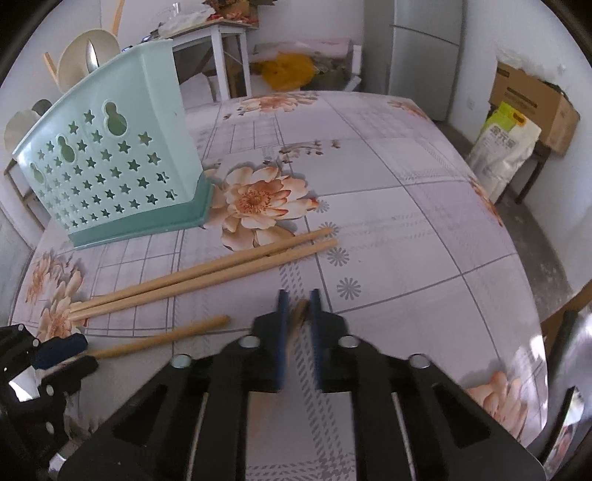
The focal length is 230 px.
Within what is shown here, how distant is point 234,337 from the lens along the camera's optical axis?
0.115 metres

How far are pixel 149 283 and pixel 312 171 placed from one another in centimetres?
16.8

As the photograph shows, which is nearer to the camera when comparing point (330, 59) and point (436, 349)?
point (436, 349)

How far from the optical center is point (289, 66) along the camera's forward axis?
1.164m

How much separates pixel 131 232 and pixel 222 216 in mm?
89

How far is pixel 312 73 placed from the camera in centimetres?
126.3

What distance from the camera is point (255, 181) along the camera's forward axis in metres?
0.199

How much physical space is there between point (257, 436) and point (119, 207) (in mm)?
186

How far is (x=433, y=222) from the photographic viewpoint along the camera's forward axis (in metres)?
0.162

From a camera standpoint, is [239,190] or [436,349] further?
[239,190]

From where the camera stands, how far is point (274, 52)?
1.221 meters

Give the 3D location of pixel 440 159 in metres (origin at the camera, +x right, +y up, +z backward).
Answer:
(0.166, 0.100, -0.225)

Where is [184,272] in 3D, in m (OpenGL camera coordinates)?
(-0.079, -0.020, -0.137)

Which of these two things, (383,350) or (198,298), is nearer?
(383,350)

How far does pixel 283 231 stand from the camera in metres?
0.161

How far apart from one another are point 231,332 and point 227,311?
0.044 feet

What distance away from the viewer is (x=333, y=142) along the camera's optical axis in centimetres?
24.3

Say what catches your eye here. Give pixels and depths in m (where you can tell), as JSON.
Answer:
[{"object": "single chopstick", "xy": [159, 337], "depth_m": 0.111}, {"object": "mint-green utensil holder", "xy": [110, 173]}]
